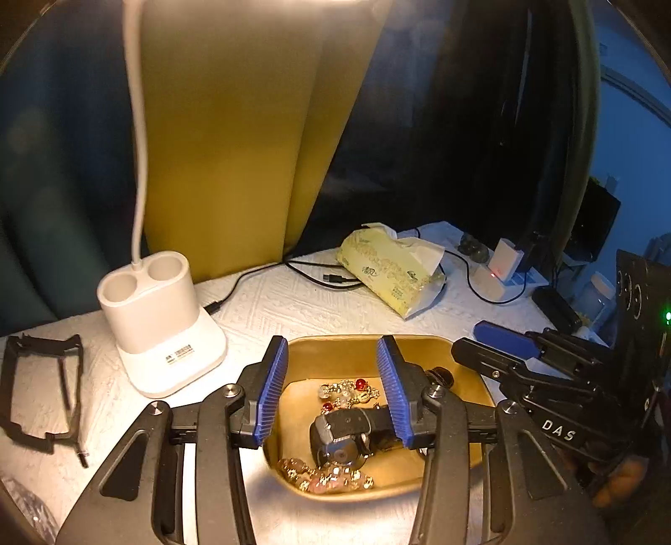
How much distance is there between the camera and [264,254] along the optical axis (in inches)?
12.52

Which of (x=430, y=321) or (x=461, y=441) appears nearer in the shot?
(x=461, y=441)

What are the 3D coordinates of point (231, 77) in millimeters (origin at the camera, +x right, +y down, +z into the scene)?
(-82, -160, 153)

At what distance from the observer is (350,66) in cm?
19.1

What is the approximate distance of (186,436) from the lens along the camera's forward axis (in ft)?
0.210

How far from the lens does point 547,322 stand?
0.328 metres

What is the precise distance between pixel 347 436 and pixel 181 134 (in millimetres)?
248

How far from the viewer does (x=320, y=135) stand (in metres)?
0.247

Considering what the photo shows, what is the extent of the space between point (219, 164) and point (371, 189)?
335 millimetres

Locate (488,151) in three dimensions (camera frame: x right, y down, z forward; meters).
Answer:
(0.575, -0.453, 0.745)

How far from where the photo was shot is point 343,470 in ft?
0.372

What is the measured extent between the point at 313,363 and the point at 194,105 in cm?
23.4

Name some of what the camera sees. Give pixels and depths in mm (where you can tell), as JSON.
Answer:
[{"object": "gold bead bracelet", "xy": [327, 478]}, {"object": "black watch", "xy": [344, 436], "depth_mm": 110}, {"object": "red-and-clear bead bracelet", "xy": [348, 392]}, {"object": "gold tray", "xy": [424, 342], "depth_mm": 201}, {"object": "yellow tissue pack", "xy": [390, 273], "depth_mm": 283}]

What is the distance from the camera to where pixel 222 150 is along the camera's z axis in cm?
19.7

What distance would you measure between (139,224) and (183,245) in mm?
87

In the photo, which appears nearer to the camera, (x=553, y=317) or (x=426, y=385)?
(x=426, y=385)

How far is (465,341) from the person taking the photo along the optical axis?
6.08 inches

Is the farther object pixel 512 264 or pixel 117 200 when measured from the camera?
pixel 512 264
